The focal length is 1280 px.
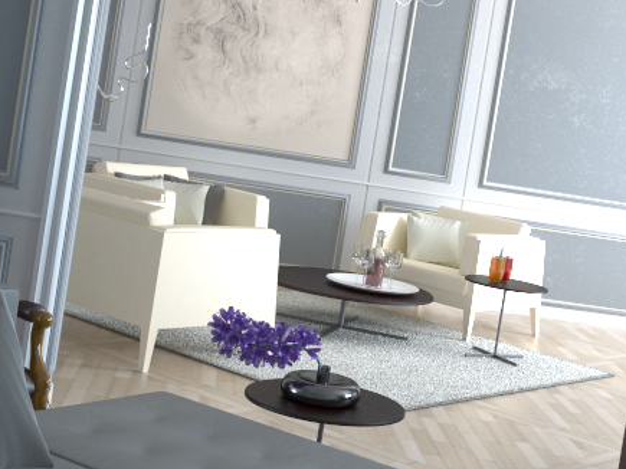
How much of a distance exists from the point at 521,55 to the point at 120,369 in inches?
144

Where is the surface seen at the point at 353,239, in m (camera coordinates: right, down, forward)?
(0.24, 0.03, 7.71)

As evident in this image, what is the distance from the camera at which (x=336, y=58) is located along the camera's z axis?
7.57 m

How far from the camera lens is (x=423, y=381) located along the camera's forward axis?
5475 mm

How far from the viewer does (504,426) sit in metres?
4.94

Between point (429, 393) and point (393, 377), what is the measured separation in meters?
0.25

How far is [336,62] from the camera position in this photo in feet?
24.8

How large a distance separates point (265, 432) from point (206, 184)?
13.8 ft

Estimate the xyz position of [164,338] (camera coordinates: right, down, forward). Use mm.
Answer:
(-632, 446, 5619)

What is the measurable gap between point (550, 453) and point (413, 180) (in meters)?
3.26

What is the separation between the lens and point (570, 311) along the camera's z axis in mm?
7848

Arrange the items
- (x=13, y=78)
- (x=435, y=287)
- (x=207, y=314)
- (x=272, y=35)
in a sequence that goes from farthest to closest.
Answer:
1. (x=272, y=35)
2. (x=435, y=287)
3. (x=207, y=314)
4. (x=13, y=78)

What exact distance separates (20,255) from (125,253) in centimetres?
116

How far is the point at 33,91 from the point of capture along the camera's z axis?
12.8 ft

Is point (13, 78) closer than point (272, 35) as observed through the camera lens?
Yes

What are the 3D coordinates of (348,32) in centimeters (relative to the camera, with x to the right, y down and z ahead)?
(21, -120, 755)

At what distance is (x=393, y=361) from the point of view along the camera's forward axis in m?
5.82

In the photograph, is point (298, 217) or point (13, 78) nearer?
point (13, 78)

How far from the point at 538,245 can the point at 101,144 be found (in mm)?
2593

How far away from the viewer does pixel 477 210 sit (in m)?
7.73

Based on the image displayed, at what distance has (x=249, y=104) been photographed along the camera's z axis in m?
7.57

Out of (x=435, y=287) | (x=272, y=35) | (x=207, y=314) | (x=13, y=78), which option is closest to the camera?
(x=13, y=78)

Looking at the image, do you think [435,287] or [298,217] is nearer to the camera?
[435,287]
